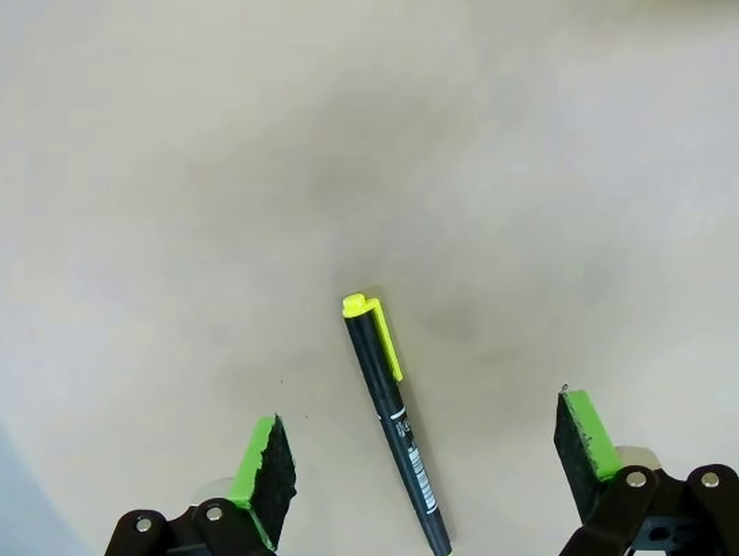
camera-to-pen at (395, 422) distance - 0.181 m.
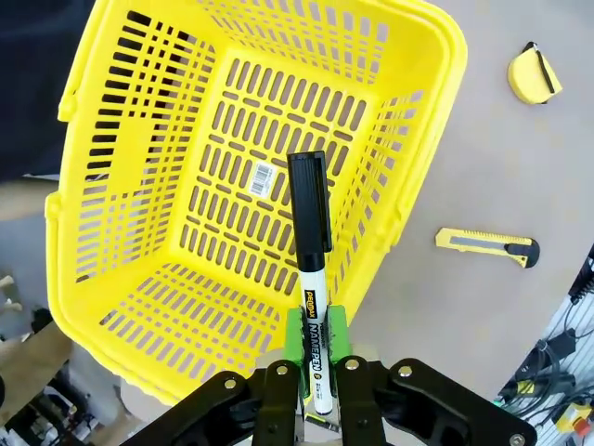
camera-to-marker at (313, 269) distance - 0.136 m.
